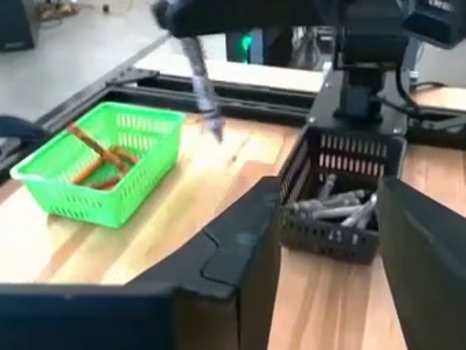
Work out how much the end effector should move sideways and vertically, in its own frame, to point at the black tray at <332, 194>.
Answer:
1.2 in to the right, then 7.0 in down
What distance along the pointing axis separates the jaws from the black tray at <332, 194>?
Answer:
12.7 in
